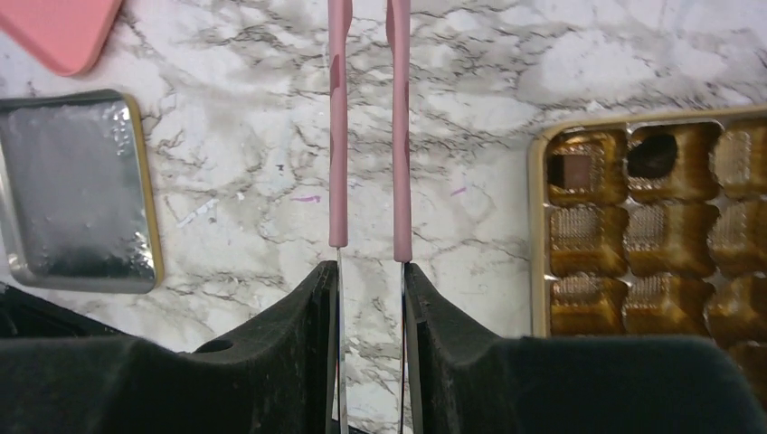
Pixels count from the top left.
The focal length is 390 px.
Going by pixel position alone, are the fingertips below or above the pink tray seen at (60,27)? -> In the photo, the fingertips are below the pink tray seen at (60,27).
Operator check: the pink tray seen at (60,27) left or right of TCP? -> Hmm, left.
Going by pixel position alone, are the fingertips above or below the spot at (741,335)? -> In the image, the fingertips are above the spot at (741,335).
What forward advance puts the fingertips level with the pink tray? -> Something like 26.9 cm.
